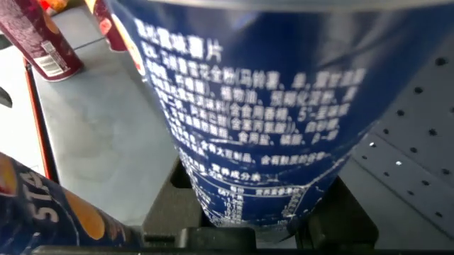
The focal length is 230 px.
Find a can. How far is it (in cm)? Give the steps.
Position in the image: (29, 27)
Endpoints: (21, 51), (54, 24)
Size in the image = √((54 - 21)² + (51 - 24)²) = 43 px
True size ≈ 6.1 cm
Depth = focal length · true size / size in the image = 230 · 6.1 / 43 = 32.6 cm
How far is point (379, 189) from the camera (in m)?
0.232
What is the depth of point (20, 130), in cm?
32.7
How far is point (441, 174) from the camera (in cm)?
18.5
